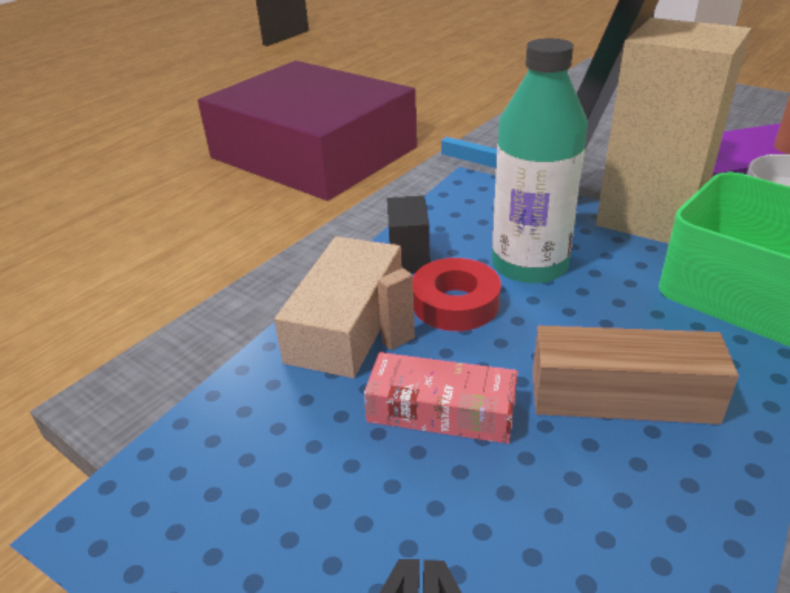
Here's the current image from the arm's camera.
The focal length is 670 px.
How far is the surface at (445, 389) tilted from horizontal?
about 0 deg
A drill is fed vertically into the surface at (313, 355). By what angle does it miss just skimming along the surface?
about 0 deg
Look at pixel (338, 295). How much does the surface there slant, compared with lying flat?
about 0 deg
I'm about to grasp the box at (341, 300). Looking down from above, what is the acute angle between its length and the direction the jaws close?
about 74 deg
